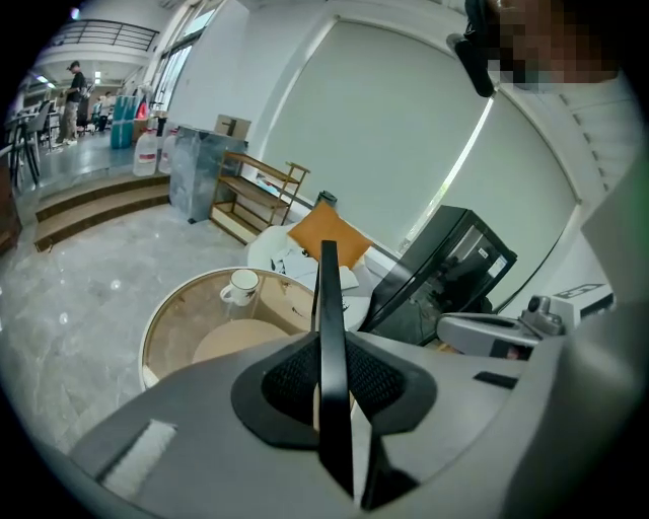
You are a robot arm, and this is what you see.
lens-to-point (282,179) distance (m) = 0.953
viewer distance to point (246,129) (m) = 1.107
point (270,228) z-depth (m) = 1.047
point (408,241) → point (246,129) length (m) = 1.884
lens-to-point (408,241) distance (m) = 1.341
